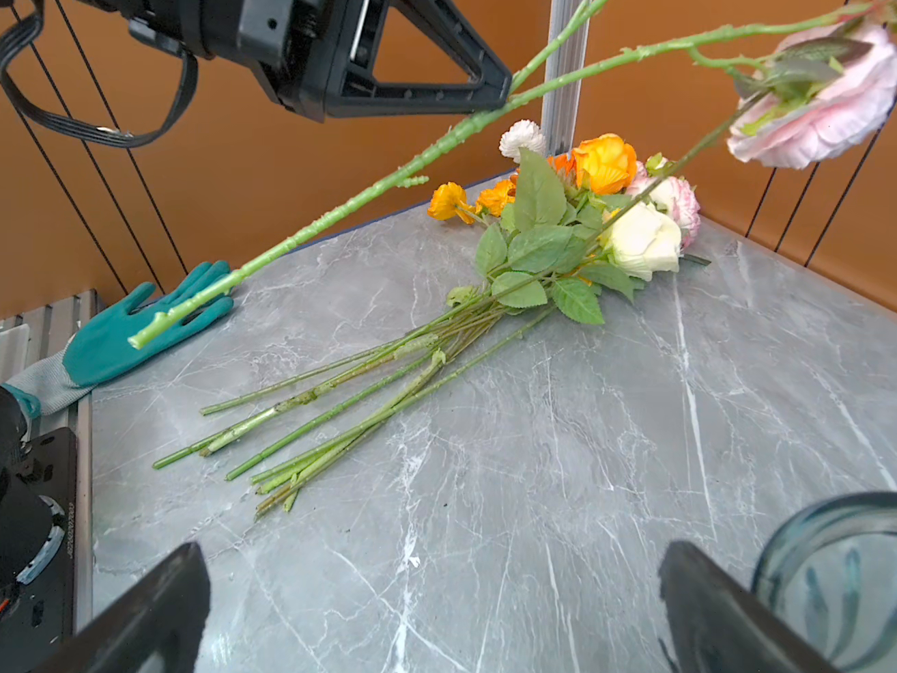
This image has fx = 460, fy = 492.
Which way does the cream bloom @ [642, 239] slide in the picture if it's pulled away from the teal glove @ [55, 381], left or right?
right
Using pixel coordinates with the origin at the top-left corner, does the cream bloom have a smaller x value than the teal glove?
no
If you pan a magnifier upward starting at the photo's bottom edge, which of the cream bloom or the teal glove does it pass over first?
the teal glove
